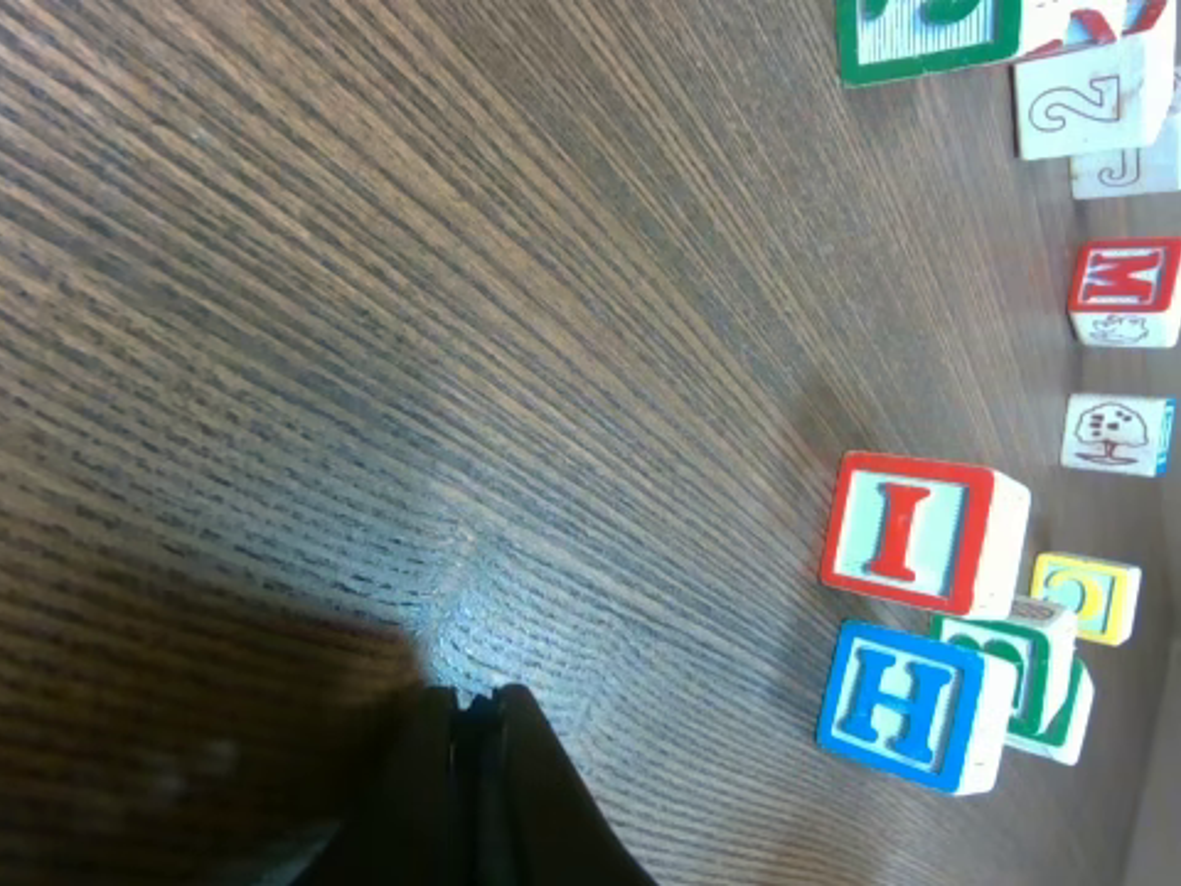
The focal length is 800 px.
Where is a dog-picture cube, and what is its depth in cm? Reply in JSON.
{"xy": [1135, 271], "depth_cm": 26.5}
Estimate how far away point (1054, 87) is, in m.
0.213
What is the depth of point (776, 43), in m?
0.133
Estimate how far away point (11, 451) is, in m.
0.063
